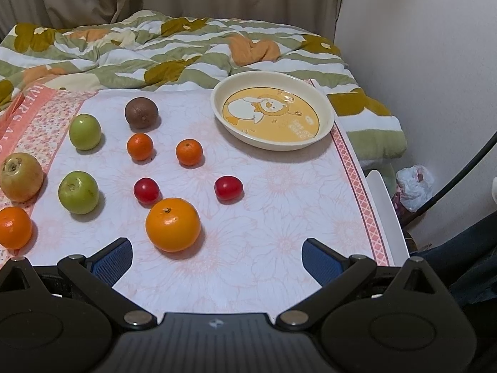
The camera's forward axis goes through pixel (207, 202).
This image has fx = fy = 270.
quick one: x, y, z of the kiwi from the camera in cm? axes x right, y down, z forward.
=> (-11.3, -10.0, 38.9)
